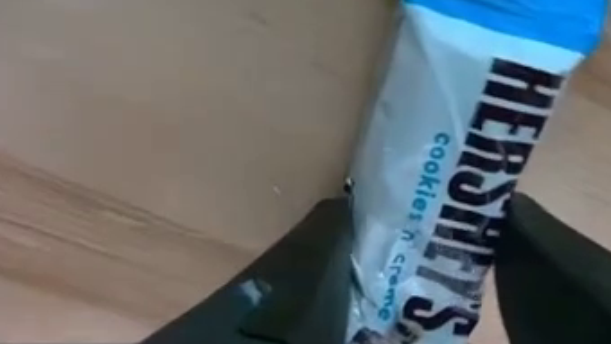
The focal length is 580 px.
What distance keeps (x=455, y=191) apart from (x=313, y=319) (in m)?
0.035

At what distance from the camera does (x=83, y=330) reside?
0.123 metres

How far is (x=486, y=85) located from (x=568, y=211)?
0.126 ft

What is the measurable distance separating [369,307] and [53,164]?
0.195 ft

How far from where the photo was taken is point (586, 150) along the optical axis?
0.100 metres

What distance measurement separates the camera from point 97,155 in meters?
0.105

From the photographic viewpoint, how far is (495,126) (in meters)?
0.086

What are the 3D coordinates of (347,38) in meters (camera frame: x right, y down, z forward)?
(0.007, -0.022, 0.094)

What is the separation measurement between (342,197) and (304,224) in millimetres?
16

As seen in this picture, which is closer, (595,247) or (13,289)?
(595,247)

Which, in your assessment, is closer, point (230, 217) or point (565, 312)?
point (565, 312)

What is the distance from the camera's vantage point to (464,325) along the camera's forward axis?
10.2cm

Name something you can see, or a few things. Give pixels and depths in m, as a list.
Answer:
- blue-and-white bar (462, 170): 0.089 m

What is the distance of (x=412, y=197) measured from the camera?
0.092 meters

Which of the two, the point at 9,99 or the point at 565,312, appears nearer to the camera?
the point at 565,312

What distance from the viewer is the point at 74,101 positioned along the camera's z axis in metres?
0.101

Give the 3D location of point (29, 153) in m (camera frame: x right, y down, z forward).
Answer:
(-0.046, -0.003, 0.106)

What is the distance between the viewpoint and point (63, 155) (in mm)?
106
